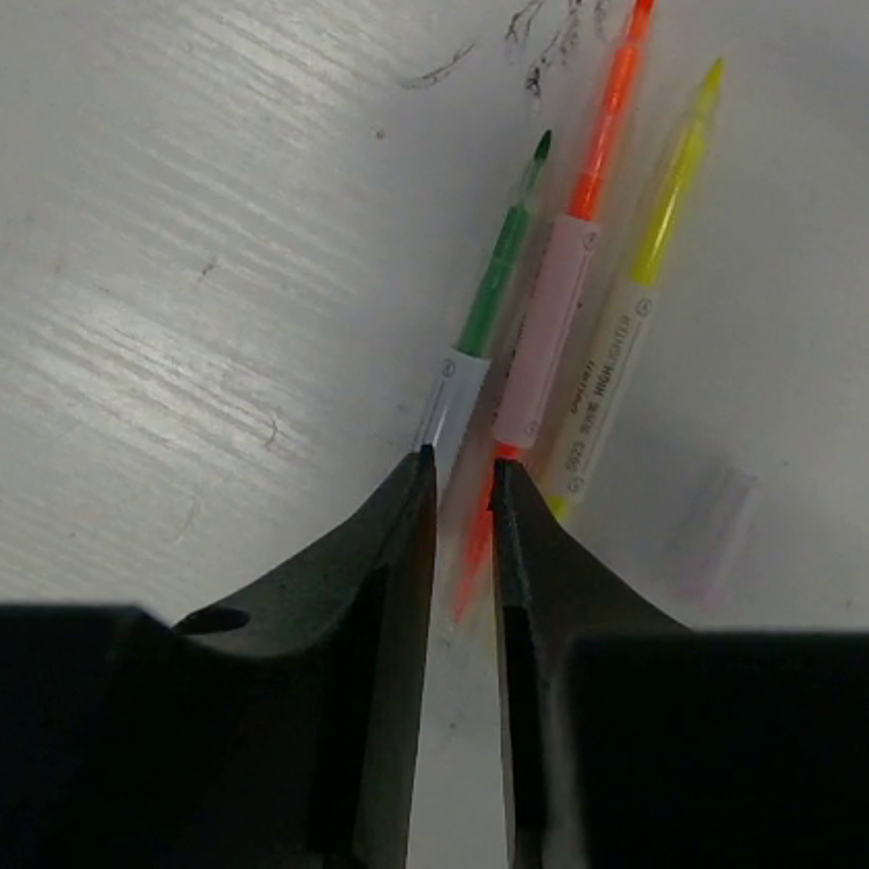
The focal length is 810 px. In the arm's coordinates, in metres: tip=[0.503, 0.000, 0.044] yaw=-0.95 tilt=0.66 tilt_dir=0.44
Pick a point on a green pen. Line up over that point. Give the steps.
Green pen: pixel (462, 371)
Where the gripper would land: (455, 433)
Error right in the image ≈ 0.001 m
Error up in the image ≈ 0.014 m
Image right, in the arm's axes = (cos(yaw), sin(yaw)) = (cos(-0.95), sin(-0.95)) = (0.582, -0.813)
Image up, in the arm's axes = (-sin(yaw), cos(yaw)) = (0.813, 0.582)
Move = error right · image right + error up · image up = 0.001 · (0.582, -0.813) + 0.014 · (0.813, 0.582) = (0.012, 0.007) m
Goal = tip + move = (0.503, 0.000) + (0.012, 0.007) = (0.515, 0.007) m
Distance to move = √(0.012² + 0.007²) = 0.014 m
Lined up before moving (within 0.02 m)? 0.014 < 0.02, so yes
